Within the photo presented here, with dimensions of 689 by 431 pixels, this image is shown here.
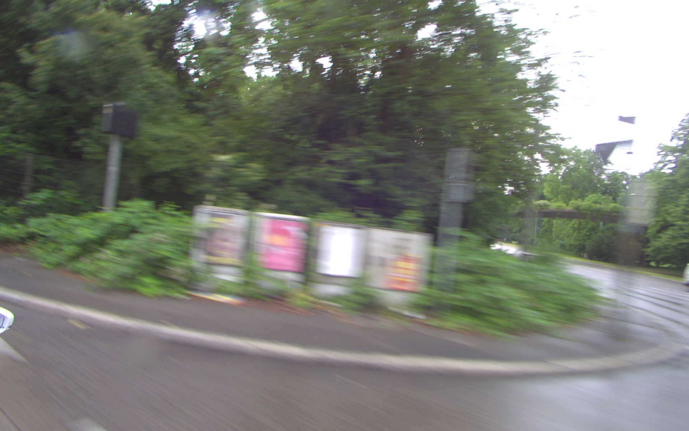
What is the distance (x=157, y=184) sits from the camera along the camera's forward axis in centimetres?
873

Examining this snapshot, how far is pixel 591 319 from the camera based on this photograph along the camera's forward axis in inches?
354

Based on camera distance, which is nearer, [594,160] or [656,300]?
[594,160]

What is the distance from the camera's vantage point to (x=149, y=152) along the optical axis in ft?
28.0

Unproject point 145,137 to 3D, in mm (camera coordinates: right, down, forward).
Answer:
(-5081, -2140, 8983)

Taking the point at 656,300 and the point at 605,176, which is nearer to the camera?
the point at 605,176

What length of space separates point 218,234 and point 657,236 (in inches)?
2322

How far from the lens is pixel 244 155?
397 inches

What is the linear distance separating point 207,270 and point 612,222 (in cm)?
7161

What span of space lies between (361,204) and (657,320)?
1059cm

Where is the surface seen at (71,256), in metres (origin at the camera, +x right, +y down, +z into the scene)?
(-4.59, 0.51, 5.91)

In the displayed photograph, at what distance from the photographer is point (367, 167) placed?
10.5 meters

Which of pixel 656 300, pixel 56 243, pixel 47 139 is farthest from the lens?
pixel 656 300

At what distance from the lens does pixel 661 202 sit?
49877mm

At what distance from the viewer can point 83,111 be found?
8361mm

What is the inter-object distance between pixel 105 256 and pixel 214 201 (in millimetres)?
3184

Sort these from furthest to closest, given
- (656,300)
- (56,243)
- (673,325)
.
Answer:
(656,300), (673,325), (56,243)

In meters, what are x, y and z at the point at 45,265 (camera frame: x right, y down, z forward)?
(-5.14, 0.66, 6.05)

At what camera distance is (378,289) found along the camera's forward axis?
21.5ft

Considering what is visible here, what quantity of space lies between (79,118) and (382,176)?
7.91 meters

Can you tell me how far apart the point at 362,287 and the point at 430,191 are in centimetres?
744

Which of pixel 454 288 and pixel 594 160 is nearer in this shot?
pixel 454 288

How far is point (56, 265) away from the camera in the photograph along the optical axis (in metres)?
6.15
